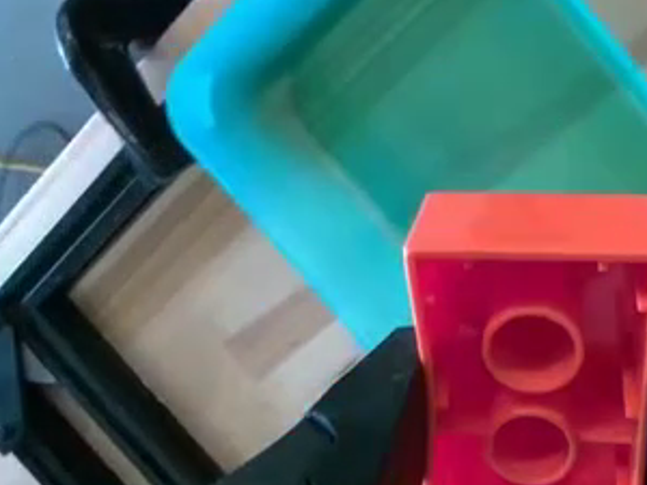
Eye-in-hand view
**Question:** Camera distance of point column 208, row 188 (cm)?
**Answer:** It's roughly 32.6cm from the lens.

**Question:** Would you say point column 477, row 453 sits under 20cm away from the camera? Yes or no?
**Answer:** yes

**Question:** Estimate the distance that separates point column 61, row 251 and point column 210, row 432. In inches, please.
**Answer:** I'd say 4.3in.

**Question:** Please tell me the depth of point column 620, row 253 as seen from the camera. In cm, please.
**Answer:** Roughly 7.8cm.

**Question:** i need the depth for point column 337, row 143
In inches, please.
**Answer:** Estimated at 11.6in.

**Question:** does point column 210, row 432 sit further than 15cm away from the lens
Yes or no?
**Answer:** yes

